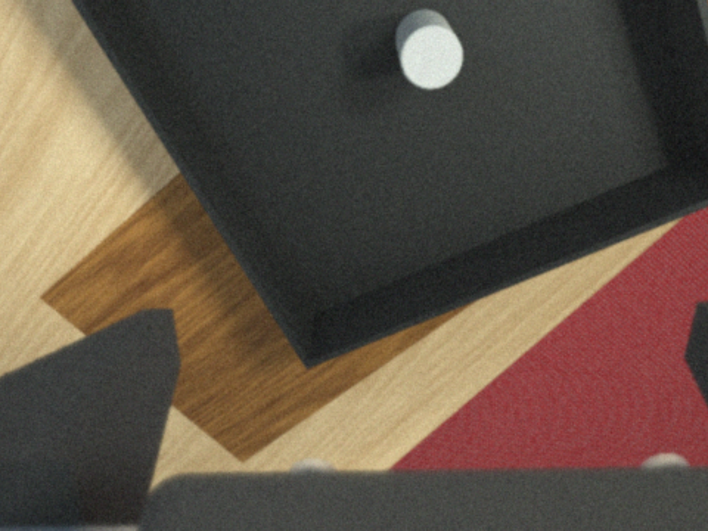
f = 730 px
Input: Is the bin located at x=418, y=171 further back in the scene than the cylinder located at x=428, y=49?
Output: yes
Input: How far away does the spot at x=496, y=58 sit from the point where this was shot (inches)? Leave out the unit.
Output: 16.9
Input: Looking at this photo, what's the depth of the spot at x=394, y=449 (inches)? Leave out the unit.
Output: 22.6
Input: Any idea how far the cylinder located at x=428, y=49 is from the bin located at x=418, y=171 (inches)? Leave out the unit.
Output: 4.0
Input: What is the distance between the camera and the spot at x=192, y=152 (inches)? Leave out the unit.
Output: 16.5
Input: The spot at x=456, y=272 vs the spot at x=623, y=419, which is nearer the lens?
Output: spot at x=456, y=272
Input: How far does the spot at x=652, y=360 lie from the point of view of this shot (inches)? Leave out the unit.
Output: 60.1
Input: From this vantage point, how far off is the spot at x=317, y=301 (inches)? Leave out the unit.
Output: 20.0
